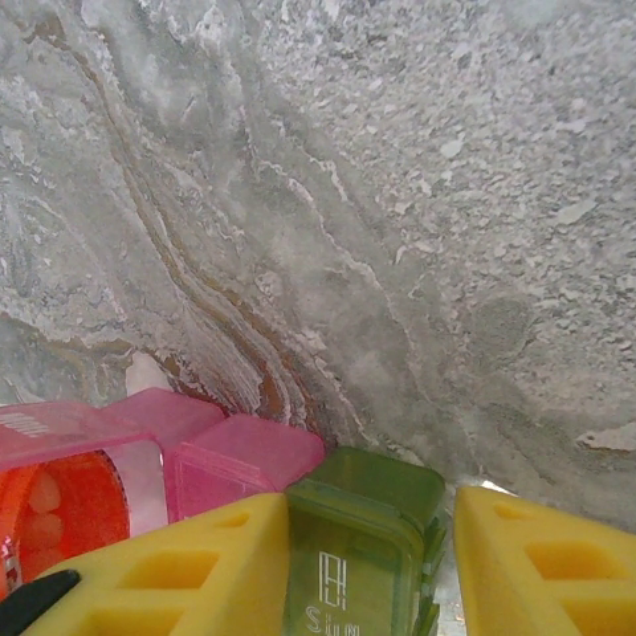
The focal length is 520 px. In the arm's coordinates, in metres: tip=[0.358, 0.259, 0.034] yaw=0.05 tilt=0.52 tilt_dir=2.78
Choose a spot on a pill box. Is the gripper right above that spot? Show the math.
Pill box: pixel (326, 504)
Where the gripper would land: (373, 514)
Gap right in the image ≈ -0.008 m
Gap up in the image ≈ 0.002 m
Image right, in the arm's axes = (cos(yaw), sin(yaw)) = (cos(0.05), sin(0.05)) = (0.999, 0.050)
Image up, in the arm's axes = (-sin(yaw), cos(yaw)) = (-0.050, 0.999)
Move = gap right × image right + gap up × image up = -0.008 × (0.999, 0.050) + 0.002 × (-0.050, 0.999) = (-0.008, 0.002) m
Target = tip + move = (0.358, 0.259) + (-0.008, 0.002) = (0.350, 0.261) m
Distance to move = √((-0.008)² + 0.002²) = 0.008 m
Lined up (within 0.02 m)? 0.008 < 0.02, so yes
